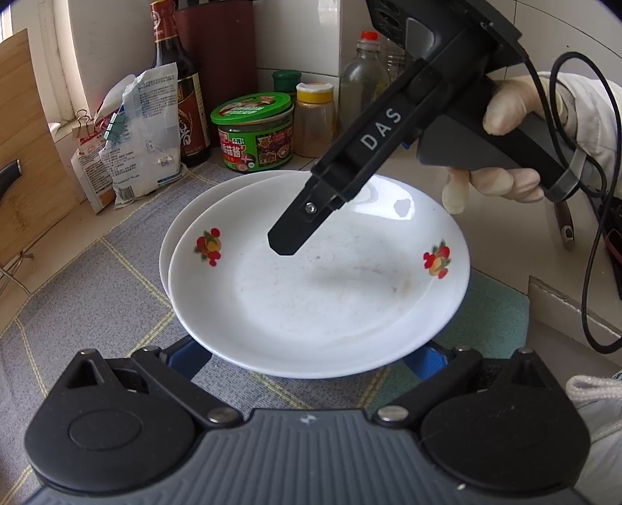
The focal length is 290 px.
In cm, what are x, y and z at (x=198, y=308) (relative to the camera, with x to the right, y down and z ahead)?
(-5.4, 2.3, 13.4)

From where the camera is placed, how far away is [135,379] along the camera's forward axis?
0.080m

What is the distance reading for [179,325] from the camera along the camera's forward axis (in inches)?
8.03

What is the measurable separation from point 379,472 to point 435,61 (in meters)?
0.153

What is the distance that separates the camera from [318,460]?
4.6 cm

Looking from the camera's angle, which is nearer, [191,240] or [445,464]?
[445,464]

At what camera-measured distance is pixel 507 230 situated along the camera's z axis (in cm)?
27.9

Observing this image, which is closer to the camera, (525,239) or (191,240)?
(191,240)

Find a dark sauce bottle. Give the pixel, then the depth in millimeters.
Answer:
(187, 97), 296 millimeters

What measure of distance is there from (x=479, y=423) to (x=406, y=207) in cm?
15.9

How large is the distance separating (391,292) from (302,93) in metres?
0.278

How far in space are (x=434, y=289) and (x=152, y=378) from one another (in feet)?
0.435

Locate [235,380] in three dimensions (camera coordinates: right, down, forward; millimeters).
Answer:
(-48, 80, 178)

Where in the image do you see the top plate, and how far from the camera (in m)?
[319, 288], 0.171 m

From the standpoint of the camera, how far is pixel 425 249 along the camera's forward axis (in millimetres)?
167

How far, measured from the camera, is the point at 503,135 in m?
0.130

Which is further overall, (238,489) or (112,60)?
(112,60)

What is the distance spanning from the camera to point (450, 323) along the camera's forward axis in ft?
0.669

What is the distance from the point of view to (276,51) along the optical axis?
0.351 metres
